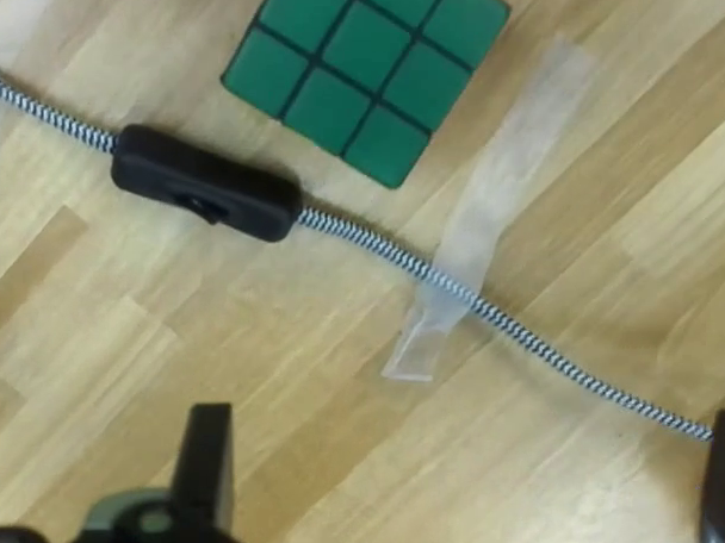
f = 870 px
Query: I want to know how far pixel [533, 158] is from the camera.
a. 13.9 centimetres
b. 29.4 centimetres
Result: b.
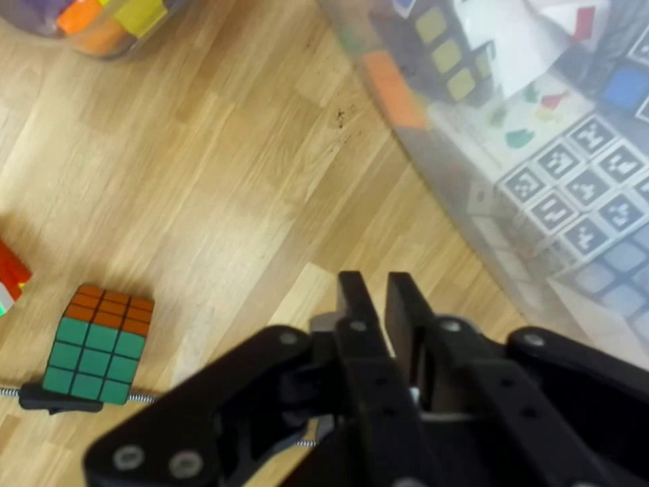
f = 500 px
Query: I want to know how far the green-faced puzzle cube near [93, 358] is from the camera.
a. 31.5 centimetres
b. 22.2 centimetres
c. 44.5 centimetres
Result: a.
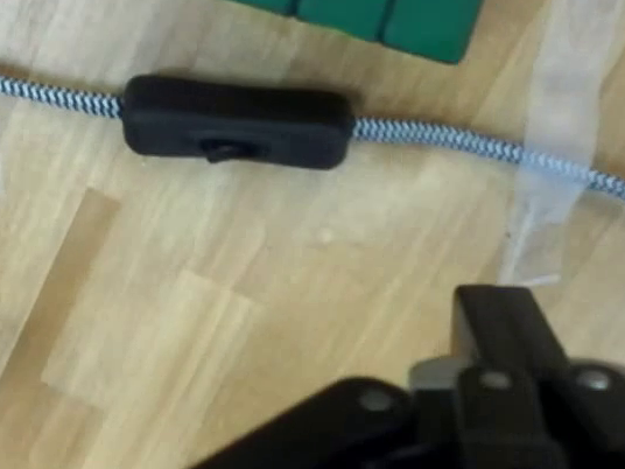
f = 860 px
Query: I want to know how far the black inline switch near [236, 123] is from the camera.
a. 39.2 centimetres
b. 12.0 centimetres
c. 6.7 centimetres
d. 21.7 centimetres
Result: d.
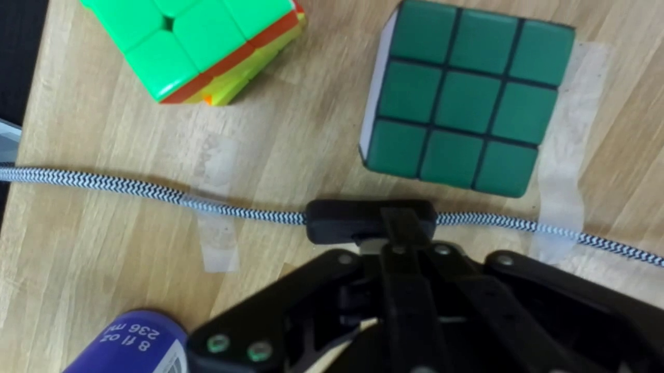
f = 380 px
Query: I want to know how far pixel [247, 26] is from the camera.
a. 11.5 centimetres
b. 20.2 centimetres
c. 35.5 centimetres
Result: a.
